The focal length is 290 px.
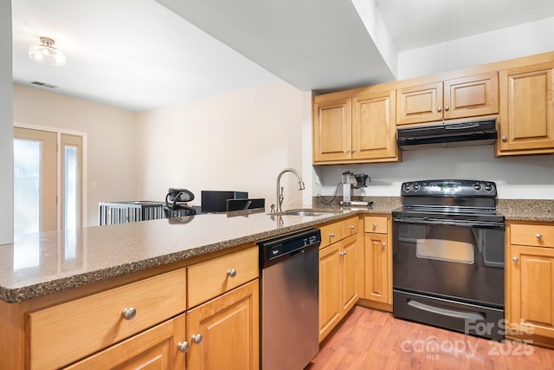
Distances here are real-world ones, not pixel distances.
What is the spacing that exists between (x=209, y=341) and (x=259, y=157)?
3213 millimetres

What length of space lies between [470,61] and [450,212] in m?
1.45

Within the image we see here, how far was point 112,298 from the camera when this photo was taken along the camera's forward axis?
2.57ft

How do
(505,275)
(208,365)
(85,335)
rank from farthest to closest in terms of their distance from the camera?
1. (505,275)
2. (208,365)
3. (85,335)

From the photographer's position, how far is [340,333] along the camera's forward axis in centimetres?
220

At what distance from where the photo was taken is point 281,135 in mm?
3936

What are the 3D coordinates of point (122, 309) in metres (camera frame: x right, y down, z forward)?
(-0.43, 0.35, 0.81)

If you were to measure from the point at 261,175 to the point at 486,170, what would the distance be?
257 centimetres

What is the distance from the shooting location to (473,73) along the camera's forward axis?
94.4 inches

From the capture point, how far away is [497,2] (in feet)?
7.21

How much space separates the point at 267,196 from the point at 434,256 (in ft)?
7.47

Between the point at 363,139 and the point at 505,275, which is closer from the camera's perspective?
the point at 505,275

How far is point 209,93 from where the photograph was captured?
14.7ft

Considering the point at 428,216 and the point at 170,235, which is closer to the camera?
the point at 170,235

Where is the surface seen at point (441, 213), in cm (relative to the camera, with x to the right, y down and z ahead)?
(130, 22, 229)

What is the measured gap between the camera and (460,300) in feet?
7.14

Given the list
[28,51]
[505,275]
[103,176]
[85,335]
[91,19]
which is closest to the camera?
[85,335]

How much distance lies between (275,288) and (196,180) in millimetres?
3681

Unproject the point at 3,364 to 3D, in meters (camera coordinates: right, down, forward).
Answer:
(-0.62, 0.41, 0.66)

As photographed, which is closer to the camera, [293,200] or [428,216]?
[428,216]

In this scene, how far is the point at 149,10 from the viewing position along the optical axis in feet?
7.62

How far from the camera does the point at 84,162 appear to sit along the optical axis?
4.87m

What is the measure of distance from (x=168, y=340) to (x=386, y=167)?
2.68 meters
